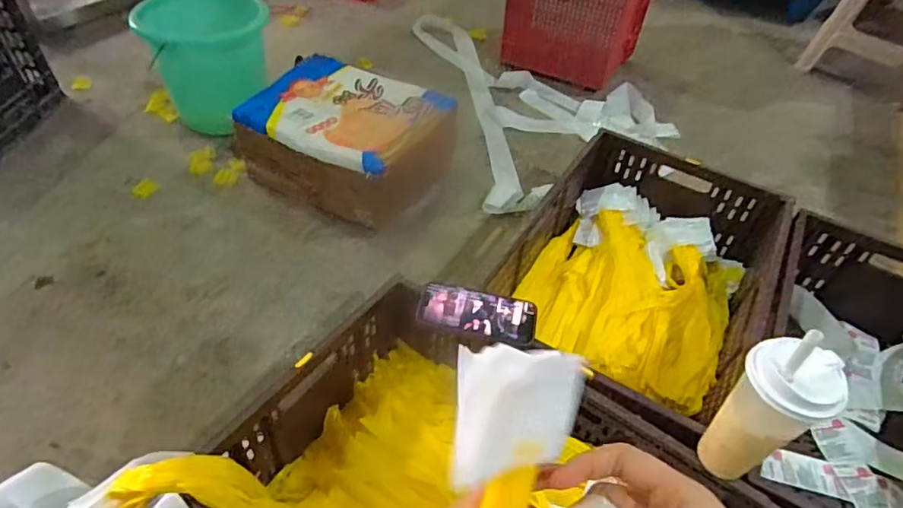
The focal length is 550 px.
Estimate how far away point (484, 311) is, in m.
0.763
